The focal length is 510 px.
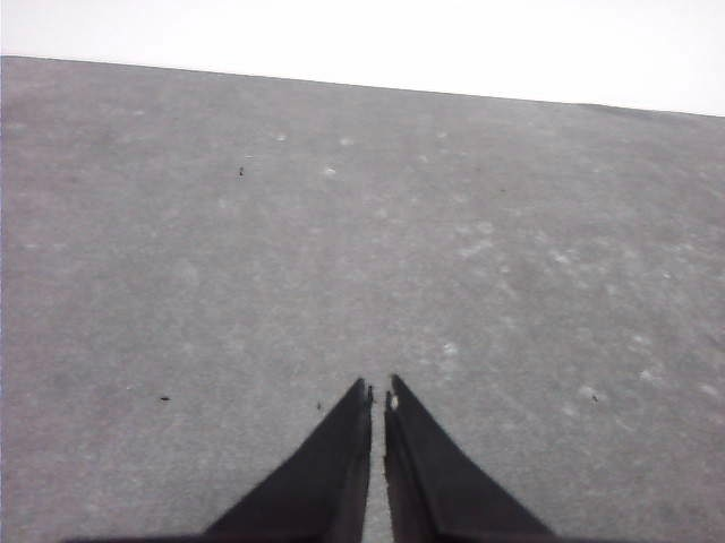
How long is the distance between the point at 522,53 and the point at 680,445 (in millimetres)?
563

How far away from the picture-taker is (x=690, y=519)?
22.9cm

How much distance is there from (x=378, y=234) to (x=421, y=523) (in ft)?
1.067

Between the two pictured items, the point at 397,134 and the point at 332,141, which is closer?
the point at 332,141

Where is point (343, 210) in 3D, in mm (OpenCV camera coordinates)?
(-27, -49, 417)

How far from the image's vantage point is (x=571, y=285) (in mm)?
367

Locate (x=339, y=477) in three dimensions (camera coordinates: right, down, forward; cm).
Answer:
(-0.6, 3.3, 8.2)

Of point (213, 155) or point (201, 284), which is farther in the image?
point (213, 155)

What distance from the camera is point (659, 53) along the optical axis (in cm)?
69.5

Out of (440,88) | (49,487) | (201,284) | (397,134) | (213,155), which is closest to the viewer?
(49,487)

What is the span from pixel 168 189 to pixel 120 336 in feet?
0.553

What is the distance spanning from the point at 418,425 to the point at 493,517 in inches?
1.17

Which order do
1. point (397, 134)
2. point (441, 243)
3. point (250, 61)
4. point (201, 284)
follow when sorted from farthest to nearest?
point (250, 61) > point (397, 134) > point (441, 243) > point (201, 284)

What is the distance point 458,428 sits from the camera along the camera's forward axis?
255mm

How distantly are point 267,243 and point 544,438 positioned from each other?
0.723 ft

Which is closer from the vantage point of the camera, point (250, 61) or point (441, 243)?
point (441, 243)

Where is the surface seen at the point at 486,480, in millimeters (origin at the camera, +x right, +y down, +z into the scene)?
(18, 34, 83)

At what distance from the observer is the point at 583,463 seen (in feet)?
0.810

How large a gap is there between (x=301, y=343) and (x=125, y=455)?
102 millimetres

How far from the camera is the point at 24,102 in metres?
0.518

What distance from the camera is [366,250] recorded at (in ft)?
1.230

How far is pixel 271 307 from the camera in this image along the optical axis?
312 millimetres

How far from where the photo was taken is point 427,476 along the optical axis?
0.083m
